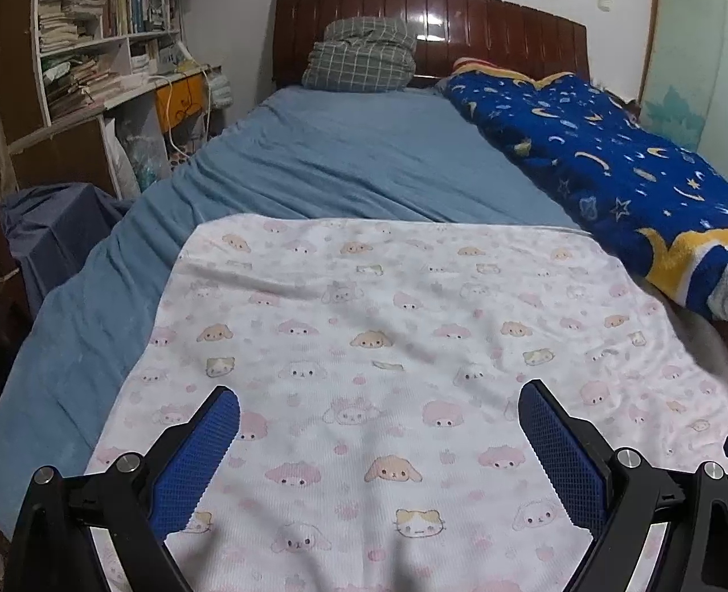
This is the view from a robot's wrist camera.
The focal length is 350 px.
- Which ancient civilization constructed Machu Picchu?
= Machu Picchu was constructed by the Inca civilization.
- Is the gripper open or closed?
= The gripper is open.
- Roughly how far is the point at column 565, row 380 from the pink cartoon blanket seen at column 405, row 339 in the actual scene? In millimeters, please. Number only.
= 159
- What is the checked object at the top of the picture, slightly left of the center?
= A grey checked pillow.
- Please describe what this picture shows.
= The picture shows a bedroom seen from above a robotic gripper, with a bed covered in blue bedding, a pale sheet printed with cartoon animals, and cluttered shelves to the left.
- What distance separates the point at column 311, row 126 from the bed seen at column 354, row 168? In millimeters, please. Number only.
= 357
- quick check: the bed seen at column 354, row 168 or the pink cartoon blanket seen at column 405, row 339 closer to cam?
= pink cartoon blanket
